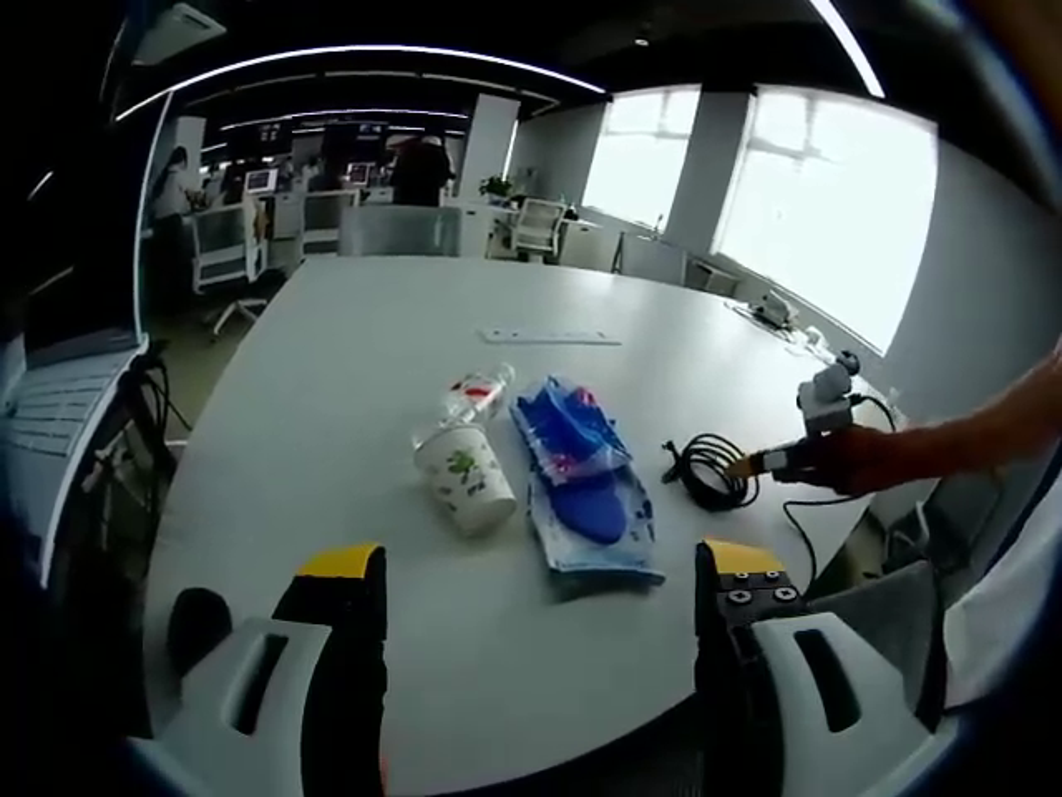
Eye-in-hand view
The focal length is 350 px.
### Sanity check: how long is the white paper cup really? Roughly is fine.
approximately 90 millimeters

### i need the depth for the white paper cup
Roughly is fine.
approximately 273 millimeters

